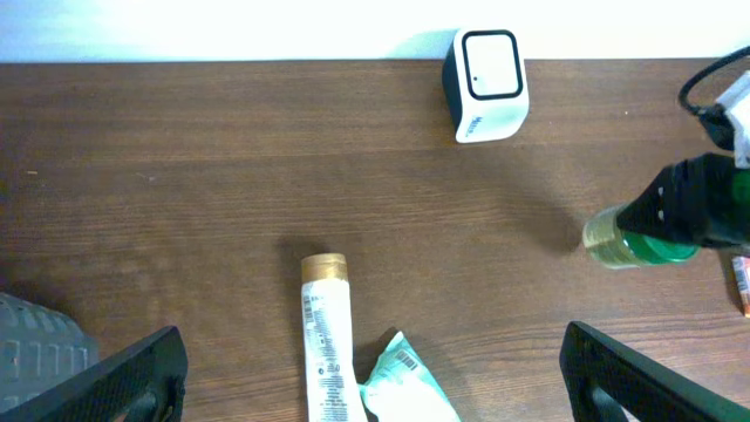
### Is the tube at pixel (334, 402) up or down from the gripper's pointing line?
down

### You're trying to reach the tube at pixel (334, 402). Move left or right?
left

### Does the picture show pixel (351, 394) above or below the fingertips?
below

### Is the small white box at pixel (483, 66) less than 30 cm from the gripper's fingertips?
no

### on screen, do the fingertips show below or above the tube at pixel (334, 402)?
above

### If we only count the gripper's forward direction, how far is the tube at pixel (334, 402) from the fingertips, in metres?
0.164

